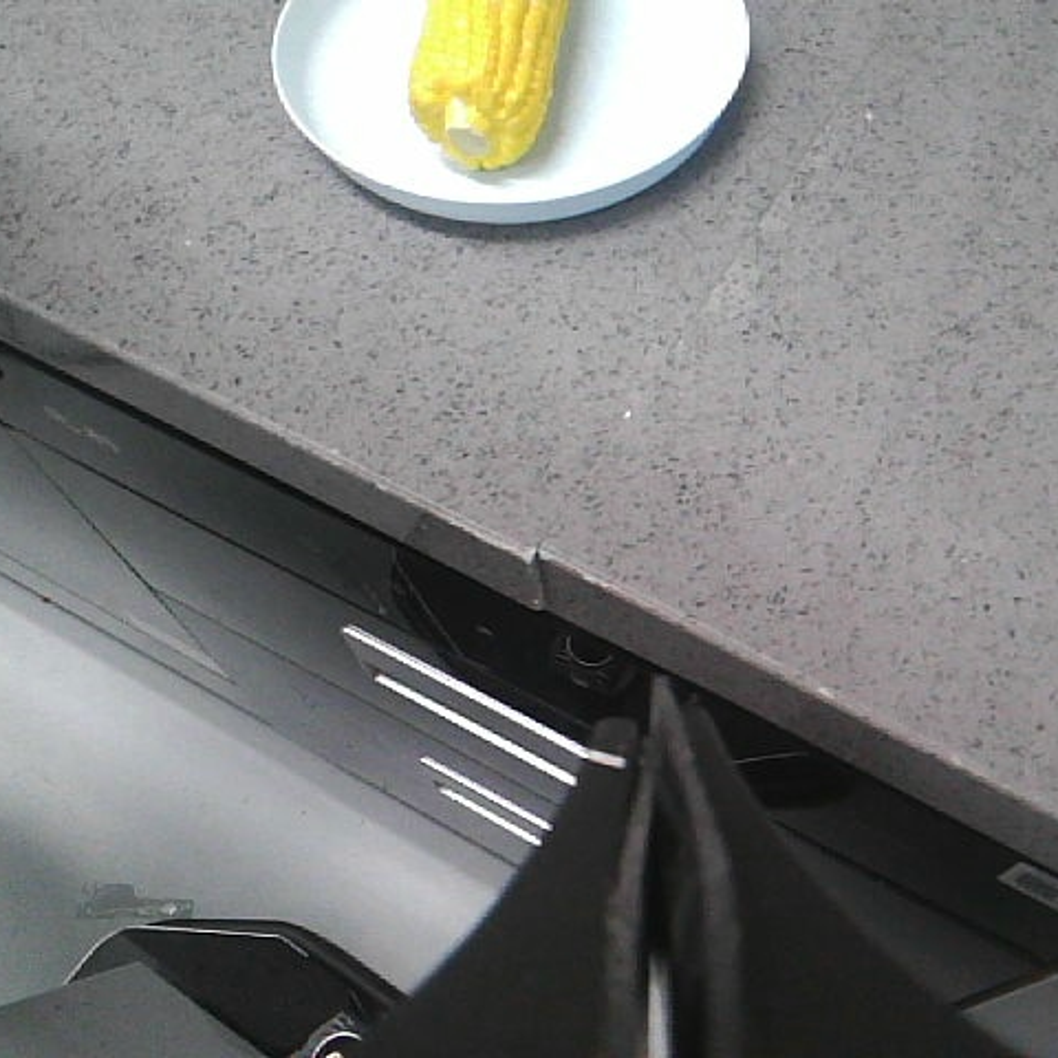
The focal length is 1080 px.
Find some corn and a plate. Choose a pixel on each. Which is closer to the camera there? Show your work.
Corn: pixel (483, 60), depth ≈ 37.6 cm
Plate: pixel (651, 67), depth ≈ 44.1 cm
Comparison: 37.6 < 44.1
Closer: corn
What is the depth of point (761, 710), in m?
0.34
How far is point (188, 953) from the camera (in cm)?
98.4
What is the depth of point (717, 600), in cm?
32.7
